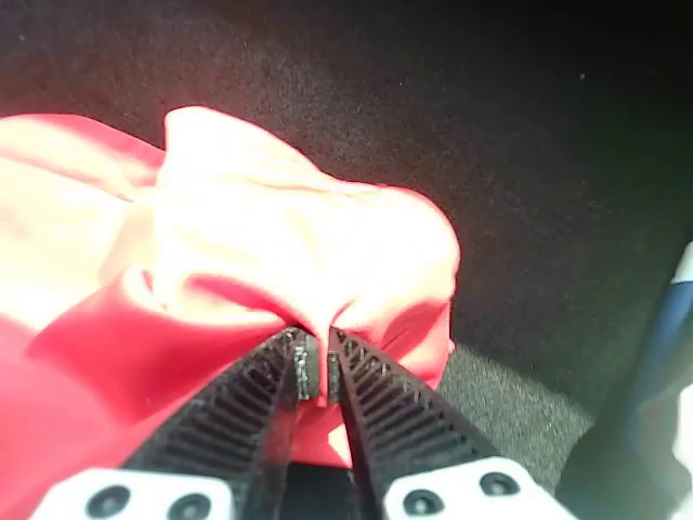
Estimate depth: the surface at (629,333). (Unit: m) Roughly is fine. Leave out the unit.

0.23

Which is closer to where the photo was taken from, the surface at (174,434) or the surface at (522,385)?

surface at (174,434)

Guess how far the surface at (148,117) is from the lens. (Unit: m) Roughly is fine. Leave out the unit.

0.23

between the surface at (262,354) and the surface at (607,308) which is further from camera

surface at (607,308)

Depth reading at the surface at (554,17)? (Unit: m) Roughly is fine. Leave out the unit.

0.24

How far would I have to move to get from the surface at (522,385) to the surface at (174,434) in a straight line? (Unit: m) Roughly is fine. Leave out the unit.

0.18

